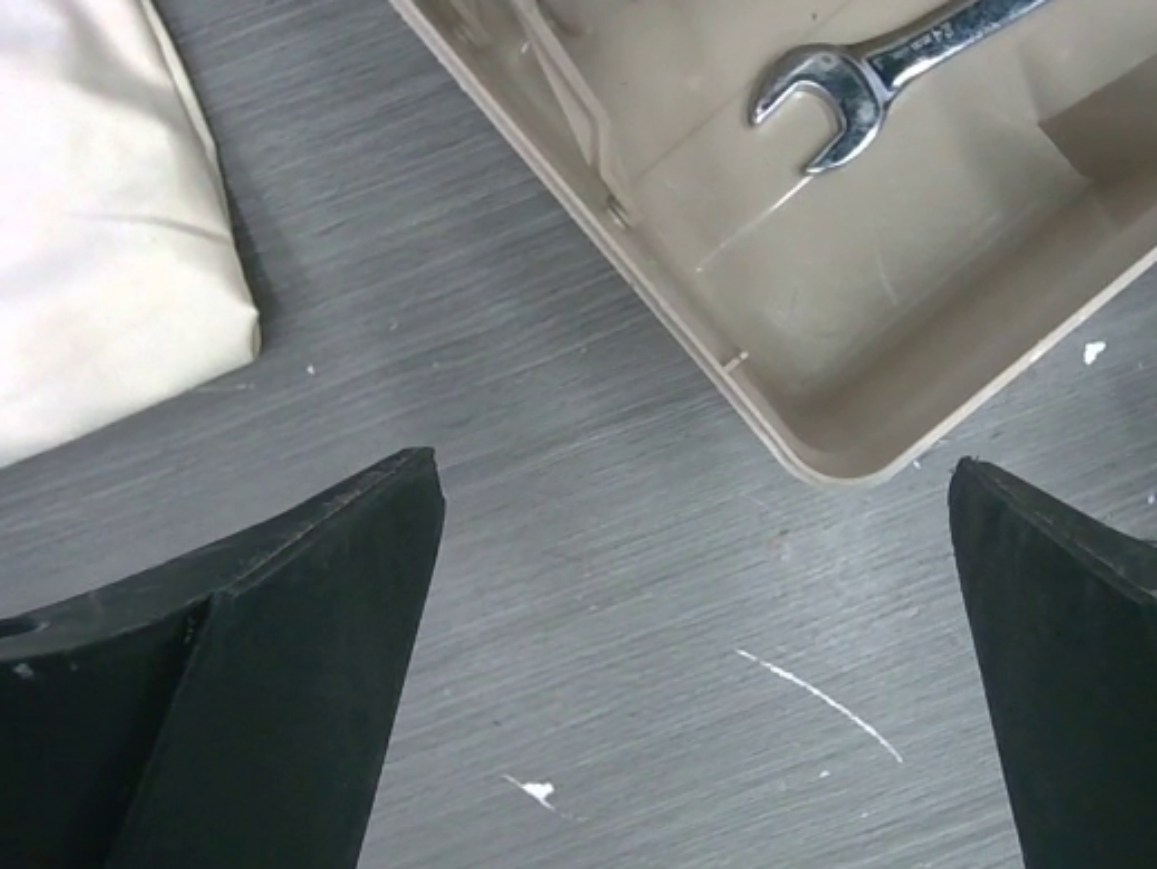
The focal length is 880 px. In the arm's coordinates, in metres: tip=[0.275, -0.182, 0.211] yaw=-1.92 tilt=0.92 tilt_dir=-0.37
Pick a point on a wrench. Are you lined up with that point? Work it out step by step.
Wrench: at (856, 79)
Spot straight below the gripper: (685, 435)
Gap right in the image ≈ 0.063 m
Gap up in the image ≈ 0.137 m
Image right, in the arm's axes = (cos(yaw), sin(yaw)) = (cos(-1.92), sin(-1.92)) = (-0.342, -0.940)
Image up, in the arm's axes = (-sin(yaw), cos(yaw)) = (0.940, -0.342)
Move = gap right * image right + gap up * image up = 0.063 * (-0.342, -0.940) + 0.137 * (0.940, -0.342) = (0.107, -0.106) m
Goal = tip + move = (0.275, -0.182) + (0.107, -0.106) = (0.382, -0.288) m
Distance to move = sqrt(0.107^2 + (-0.106)^2) = 0.151 m
Lined up (within 0.02 m)? 0.151 >= 0.02, so no
